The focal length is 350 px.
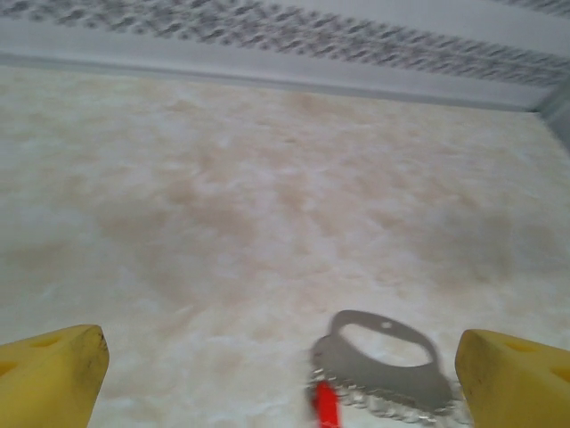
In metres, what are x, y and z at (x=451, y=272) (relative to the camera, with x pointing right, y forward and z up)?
(0.217, 0.440, -0.070)

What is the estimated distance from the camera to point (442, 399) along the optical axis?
0.345 meters

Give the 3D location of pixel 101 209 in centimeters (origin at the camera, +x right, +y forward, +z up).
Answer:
(-18.4, 36.3, 0.8)

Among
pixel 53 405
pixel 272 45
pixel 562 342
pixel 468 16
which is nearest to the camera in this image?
pixel 53 405

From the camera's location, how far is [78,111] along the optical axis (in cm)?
42.4

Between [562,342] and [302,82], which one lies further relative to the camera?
[302,82]

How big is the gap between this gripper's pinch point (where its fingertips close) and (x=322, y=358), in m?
0.267

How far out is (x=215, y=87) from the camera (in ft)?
1.692

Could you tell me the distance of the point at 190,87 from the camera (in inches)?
19.73

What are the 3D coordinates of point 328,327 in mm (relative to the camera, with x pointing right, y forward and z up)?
(50, 357, -113)

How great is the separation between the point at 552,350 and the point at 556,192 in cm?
68.0

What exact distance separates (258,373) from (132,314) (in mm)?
126

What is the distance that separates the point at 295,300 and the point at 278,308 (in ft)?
0.069

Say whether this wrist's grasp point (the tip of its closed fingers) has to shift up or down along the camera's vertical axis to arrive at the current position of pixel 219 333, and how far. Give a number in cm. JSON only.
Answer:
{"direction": "down", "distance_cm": 7.4}

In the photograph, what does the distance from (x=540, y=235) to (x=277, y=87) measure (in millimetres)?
466

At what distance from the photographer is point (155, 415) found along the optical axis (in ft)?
0.910

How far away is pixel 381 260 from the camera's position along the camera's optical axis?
1.384ft

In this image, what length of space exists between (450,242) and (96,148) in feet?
1.509

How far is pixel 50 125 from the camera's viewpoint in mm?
403

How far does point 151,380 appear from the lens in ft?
0.951

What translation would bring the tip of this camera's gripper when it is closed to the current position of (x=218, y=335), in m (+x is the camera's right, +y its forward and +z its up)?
(-0.057, 0.230, -0.076)

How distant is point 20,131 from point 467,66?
72.3 cm

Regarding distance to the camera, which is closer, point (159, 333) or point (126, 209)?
point (159, 333)

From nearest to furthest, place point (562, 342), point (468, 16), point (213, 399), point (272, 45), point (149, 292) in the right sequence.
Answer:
point (213, 399) < point (149, 292) < point (562, 342) < point (272, 45) < point (468, 16)

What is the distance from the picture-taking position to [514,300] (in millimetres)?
444

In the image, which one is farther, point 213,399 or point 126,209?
point 126,209

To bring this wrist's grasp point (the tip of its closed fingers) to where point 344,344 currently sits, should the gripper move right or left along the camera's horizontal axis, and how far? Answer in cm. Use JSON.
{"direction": "right", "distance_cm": 6.5}
